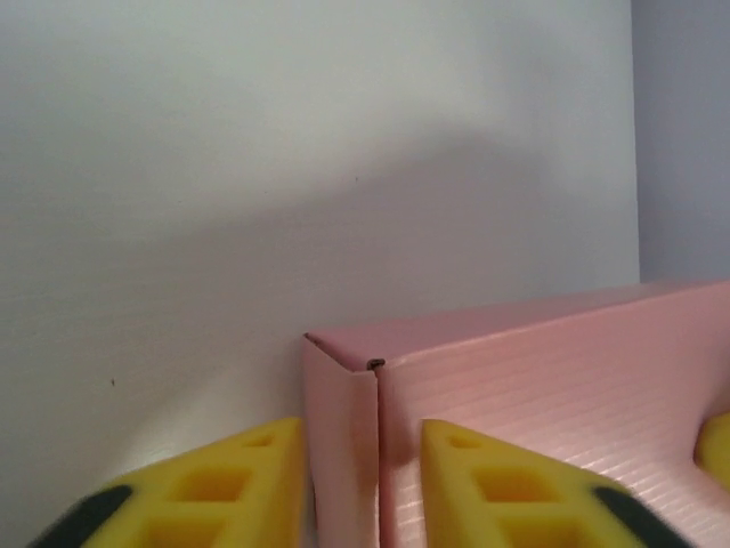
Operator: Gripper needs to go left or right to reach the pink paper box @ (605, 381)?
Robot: right
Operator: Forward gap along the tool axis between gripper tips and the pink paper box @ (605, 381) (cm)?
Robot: 3.2
